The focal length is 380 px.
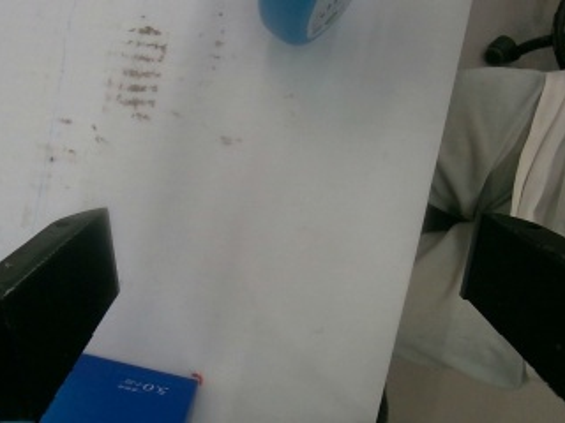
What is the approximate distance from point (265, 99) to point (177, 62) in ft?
0.24

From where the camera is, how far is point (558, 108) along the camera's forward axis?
1.359 ft

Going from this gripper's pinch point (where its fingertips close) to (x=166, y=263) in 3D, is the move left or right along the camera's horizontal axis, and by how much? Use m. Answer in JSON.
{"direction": "left", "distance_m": 0.090}

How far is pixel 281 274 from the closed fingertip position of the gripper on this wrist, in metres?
0.19

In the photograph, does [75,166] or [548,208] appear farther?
[548,208]

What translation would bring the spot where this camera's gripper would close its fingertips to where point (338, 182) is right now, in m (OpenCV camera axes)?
(0.042, -0.030, 0.187)

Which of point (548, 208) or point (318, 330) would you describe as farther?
point (548, 208)

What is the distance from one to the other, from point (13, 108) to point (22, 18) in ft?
0.23

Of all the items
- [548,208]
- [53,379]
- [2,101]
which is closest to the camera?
[53,379]

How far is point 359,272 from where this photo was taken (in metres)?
0.30

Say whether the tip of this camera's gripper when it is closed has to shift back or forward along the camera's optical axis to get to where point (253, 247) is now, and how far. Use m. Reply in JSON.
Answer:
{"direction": "forward", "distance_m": 0.183}

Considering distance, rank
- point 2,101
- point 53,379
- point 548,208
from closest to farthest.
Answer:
point 53,379
point 2,101
point 548,208

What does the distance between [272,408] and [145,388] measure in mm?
101

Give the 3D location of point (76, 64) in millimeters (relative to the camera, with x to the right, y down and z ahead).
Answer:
(-160, -114, 284)

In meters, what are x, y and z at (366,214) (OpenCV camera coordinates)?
(0.064, 0.002, 0.304)

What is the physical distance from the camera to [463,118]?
439 millimetres

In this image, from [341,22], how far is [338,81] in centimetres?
4.6

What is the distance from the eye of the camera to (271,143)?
0.974ft

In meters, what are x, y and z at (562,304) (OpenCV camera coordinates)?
(0.050, 0.017, 0.072)

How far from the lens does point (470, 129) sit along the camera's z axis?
17.15 inches

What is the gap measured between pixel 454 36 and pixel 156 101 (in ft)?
0.77

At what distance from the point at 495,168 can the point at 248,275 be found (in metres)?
0.31

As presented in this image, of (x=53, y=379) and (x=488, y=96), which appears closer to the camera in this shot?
(x=53, y=379)

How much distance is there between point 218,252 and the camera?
29.5cm

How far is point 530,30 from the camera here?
3.271 ft

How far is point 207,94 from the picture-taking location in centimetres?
29.2

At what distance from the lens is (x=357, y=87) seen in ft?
0.99
